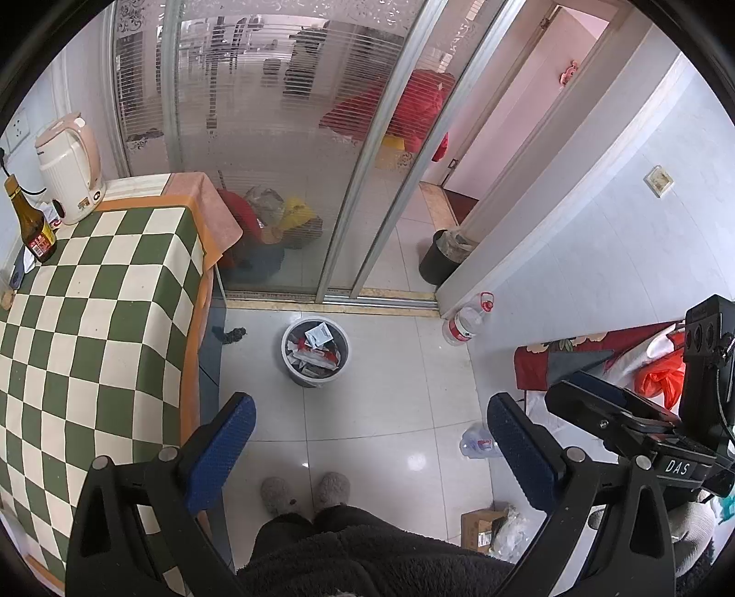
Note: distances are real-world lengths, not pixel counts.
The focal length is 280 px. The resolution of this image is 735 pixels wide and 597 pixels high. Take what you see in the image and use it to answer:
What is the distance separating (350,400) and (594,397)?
45.53 inches

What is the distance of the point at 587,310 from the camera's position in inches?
32.07

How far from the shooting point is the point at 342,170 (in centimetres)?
72.7

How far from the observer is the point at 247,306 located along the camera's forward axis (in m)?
1.23

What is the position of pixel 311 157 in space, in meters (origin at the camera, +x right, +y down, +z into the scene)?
(-0.160, -0.421, 0.674)

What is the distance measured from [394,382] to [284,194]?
0.94 metres

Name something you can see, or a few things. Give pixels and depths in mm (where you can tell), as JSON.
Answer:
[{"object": "smaller clear plastic bottle", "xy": [477, 443]}, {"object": "green-and-cream checked cloth", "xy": [92, 321]}, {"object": "white trash bucket", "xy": [315, 351], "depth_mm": 1026}, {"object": "small dark scrap", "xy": [234, 334], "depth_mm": 1135}, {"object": "red handle", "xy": [487, 305], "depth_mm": 1271}, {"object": "white kettle", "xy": [69, 169]}]

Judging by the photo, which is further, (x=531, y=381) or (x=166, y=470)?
(x=531, y=381)

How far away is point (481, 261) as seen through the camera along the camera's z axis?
1.23 metres

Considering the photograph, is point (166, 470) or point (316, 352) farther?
point (316, 352)

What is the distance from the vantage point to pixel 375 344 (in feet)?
4.46

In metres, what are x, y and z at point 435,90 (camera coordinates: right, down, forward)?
(0.163, -0.551, 0.527)

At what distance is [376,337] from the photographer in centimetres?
137.8

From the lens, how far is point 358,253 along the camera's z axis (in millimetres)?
1133

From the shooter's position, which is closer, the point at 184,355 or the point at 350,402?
the point at 184,355

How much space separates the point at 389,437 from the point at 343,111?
1.22 metres

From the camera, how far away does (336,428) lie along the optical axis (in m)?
1.11

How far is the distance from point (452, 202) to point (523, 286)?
1.35 meters
